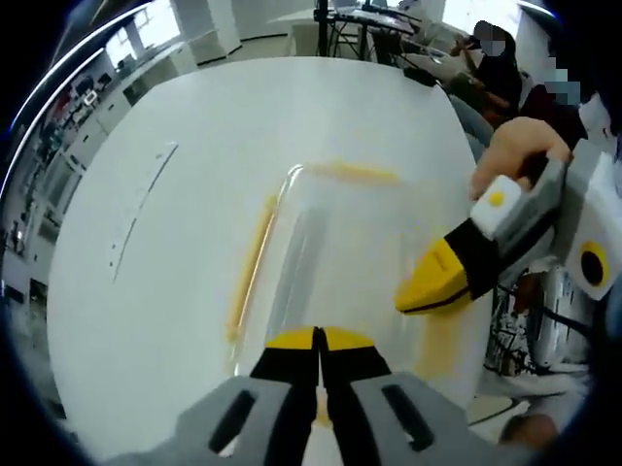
camera depth of point (288, 196) (centimetres): 25.5
proximity winner point (216, 139) vs point (171, 371): point (171, 371)
point (384, 264) z-depth (centimetres): 21.6
